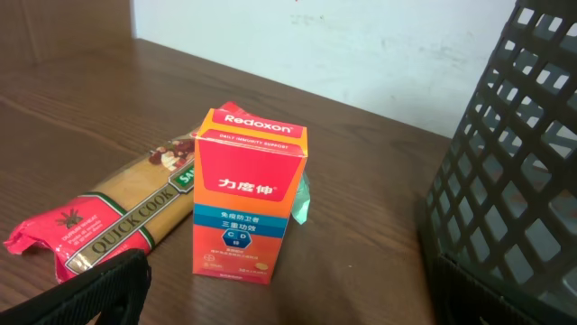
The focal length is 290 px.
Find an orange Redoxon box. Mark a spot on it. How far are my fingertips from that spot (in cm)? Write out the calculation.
Where the fingertips would meet: pixel (287, 266), depth ≈ 9.5 cm
Orange Redoxon box: pixel (251, 147), depth ≈ 17.5 cm
Forward = object depth − fingertip depth = 17.5 − 9.5 = 8.0 cm
Right of the fingertips ≈ -2.3 cm
Down from the fingertips ≈ -4.3 cm
Total distance = √(forward² + right² + down²) = √(8.0² + (-2.3)² + (-4.3)²) = 9.4 cm
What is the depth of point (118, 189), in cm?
27.1
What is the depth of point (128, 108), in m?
0.441
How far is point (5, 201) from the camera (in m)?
0.274
